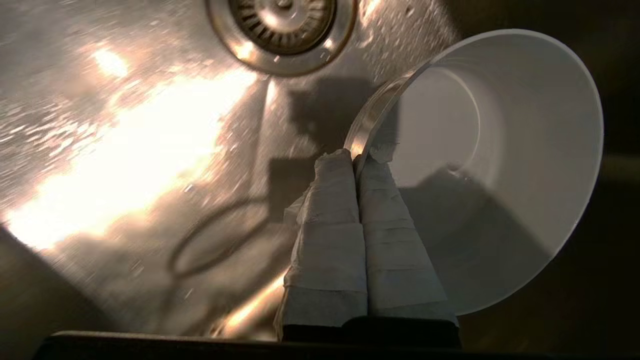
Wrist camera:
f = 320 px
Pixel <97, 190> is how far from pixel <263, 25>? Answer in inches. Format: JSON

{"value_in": 7.3}

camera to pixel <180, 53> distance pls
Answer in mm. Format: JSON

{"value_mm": 248}

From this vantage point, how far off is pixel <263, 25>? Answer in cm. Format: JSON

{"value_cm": 25.3}

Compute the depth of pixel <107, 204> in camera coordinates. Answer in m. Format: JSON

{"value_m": 0.256}

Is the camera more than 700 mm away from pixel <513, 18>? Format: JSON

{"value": false}

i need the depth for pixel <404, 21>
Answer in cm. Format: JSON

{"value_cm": 27.5}

